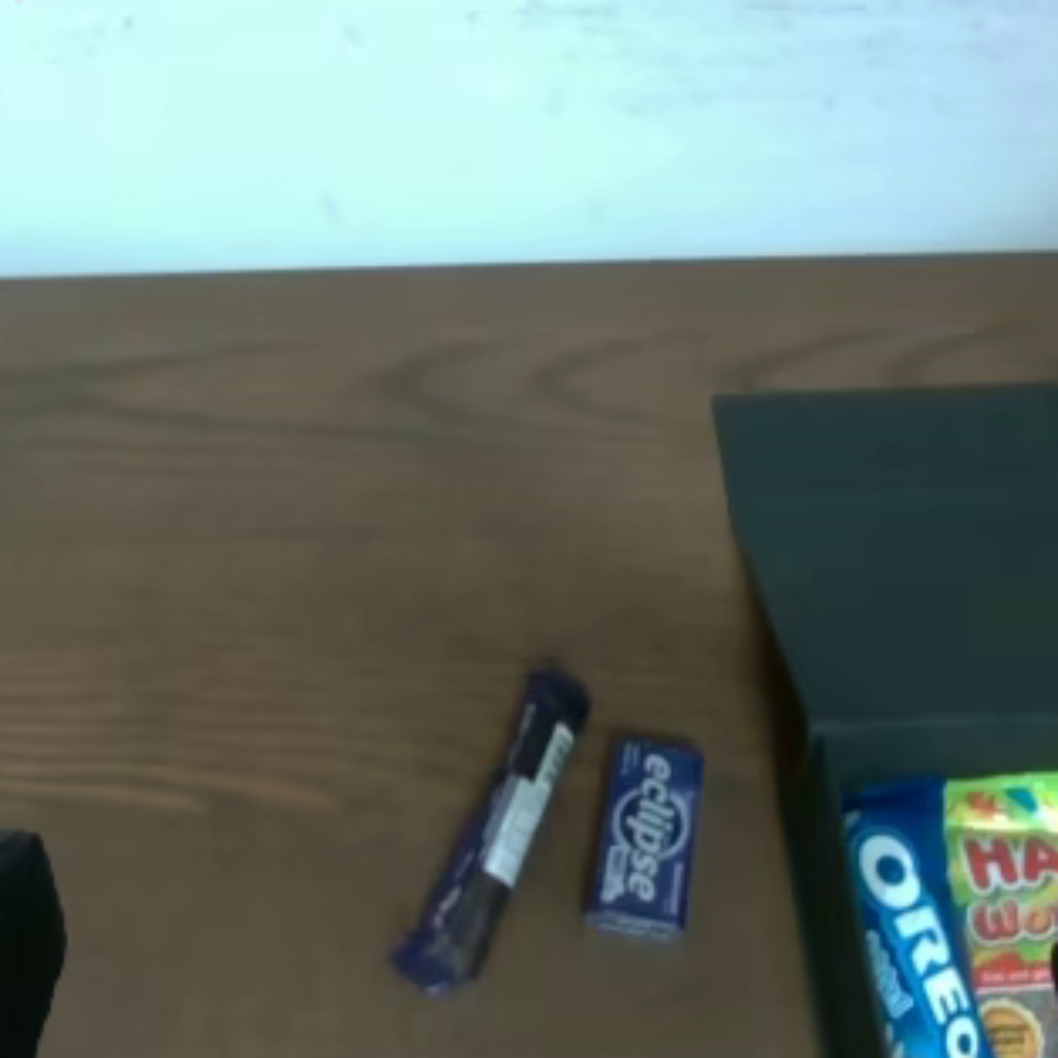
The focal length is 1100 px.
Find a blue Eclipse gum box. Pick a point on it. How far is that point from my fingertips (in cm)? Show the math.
Where the fingertips would meet: at (539, 896), depth ≈ 9.5 cm
Blue Eclipse gum box: at (651, 810), depth ≈ 45.4 cm
Forward = object depth - fingertip depth = 45.4 - 9.5 = 35.9 cm
Right of the fingertips ≈ 4.3 cm
Down from the fingertips ≈ 9.1 cm
Total distance = sqrt(forward^2 + right^2 + down^2) = sqrt(35.9^2 + 4.3^2 + 9.1^2) = 37.3 cm
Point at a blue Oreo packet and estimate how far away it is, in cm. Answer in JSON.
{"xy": [891, 813], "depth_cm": 43.6}
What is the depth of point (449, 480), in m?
0.590
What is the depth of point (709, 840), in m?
0.471
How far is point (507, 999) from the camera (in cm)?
43.4
